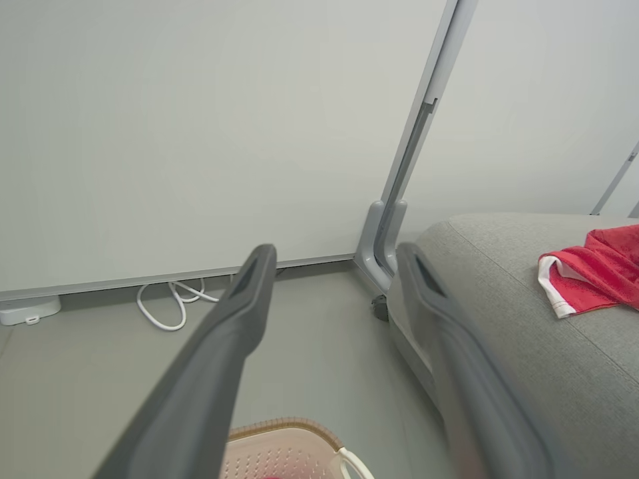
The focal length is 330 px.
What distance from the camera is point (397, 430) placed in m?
0.567

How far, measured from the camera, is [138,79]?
47.7 cm

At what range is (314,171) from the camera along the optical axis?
2.240 ft

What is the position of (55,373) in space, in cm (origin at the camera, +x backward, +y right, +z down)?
(-54.8, -42.6, 21.7)

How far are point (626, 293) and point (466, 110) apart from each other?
1.779 feet

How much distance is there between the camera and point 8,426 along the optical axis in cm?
47.1

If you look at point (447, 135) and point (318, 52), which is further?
point (447, 135)

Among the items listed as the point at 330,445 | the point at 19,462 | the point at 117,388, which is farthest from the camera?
the point at 117,388

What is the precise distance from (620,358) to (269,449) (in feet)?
1.360

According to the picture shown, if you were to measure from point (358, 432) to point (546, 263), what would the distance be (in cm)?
40.8

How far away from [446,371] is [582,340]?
1.335ft

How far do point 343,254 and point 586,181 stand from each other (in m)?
1.011

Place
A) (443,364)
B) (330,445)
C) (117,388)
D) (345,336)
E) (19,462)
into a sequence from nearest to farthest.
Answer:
1. (443,364)
2. (330,445)
3. (19,462)
4. (117,388)
5. (345,336)

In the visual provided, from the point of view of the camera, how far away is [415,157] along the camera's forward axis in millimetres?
768

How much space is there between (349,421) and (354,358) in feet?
0.448

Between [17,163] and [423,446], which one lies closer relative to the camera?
[17,163]

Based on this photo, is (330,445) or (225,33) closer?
(330,445)

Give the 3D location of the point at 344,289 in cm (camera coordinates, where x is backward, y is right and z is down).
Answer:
(-86.5, 6.9, 13.2)

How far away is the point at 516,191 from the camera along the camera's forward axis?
39.43 inches

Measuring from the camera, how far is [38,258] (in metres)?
0.562

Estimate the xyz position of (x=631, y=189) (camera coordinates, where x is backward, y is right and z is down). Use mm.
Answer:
(-1160, 1249, -200)

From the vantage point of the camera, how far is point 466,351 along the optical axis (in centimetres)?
6.1

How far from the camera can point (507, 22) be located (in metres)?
0.646
